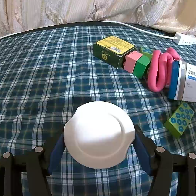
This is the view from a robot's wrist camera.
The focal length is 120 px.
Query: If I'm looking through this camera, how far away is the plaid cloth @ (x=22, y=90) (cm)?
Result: 17.2 centimeters
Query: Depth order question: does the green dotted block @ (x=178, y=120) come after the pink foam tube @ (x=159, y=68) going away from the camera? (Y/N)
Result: N
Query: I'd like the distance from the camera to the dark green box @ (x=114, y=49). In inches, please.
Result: 7.8 inches
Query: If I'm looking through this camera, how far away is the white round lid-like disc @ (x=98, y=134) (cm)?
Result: 10.0 centimeters
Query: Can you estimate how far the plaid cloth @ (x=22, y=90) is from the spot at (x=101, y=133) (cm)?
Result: 15.8 centimeters
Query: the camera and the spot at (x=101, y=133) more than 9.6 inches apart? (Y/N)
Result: N
